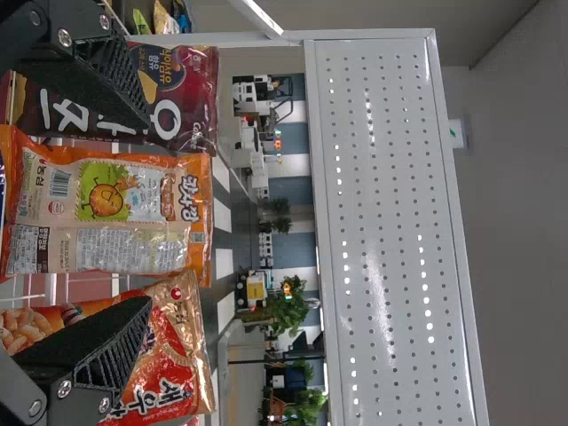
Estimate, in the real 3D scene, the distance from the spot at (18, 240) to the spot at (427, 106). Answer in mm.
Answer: 509 millimeters
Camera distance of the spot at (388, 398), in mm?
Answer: 415 millimeters
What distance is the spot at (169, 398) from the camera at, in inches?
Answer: 15.1 inches
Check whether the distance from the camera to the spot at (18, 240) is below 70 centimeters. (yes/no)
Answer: yes
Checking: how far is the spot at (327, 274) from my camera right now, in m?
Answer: 0.440 meters
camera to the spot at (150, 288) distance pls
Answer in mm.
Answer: 407 millimeters
